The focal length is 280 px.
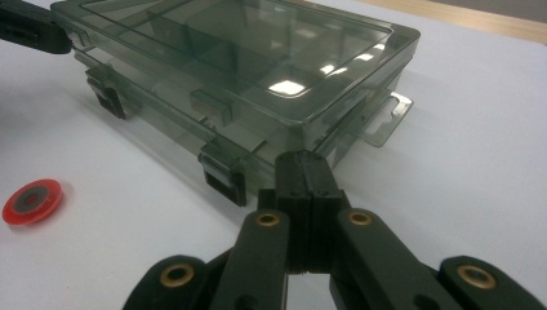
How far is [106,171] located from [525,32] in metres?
0.414

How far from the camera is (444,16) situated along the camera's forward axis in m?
0.327

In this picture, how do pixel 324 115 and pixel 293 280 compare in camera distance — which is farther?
pixel 293 280

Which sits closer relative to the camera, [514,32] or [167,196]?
[167,196]

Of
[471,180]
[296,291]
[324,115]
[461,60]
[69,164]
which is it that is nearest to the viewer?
[324,115]

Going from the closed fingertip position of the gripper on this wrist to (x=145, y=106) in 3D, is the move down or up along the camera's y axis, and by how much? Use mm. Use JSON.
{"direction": "up", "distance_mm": 37}

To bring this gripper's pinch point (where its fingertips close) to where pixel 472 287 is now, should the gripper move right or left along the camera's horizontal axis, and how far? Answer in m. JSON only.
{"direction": "right", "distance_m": 0.028}

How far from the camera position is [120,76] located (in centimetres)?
16.7

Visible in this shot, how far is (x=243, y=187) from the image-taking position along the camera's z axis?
5.02 inches

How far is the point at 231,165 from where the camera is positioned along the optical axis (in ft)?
0.367

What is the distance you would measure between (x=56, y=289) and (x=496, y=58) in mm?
338

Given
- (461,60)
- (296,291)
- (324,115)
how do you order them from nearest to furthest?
(324,115)
(296,291)
(461,60)

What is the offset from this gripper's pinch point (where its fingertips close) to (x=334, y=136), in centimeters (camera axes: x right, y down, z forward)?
(1.7, -1.5, 0.7)

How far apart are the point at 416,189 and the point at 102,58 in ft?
0.686

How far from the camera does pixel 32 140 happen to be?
196mm

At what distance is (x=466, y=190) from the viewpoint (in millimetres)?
155

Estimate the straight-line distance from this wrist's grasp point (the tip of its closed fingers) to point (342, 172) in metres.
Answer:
0.063

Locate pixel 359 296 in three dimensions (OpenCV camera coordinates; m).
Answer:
(0.019, 0.032, 0.062)

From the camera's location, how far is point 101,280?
0.132m

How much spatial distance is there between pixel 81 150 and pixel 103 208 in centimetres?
5.6

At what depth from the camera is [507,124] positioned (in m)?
0.186

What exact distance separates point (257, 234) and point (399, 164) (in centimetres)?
13.2

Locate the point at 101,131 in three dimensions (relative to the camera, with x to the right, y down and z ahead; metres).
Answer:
(-0.123, -0.017, 0.199)

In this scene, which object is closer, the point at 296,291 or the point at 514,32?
the point at 296,291

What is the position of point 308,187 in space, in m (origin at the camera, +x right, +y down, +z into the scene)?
(0.010, 0.009, 0.081)

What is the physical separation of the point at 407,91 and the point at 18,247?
262 mm

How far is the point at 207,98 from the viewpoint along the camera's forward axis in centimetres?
11.5
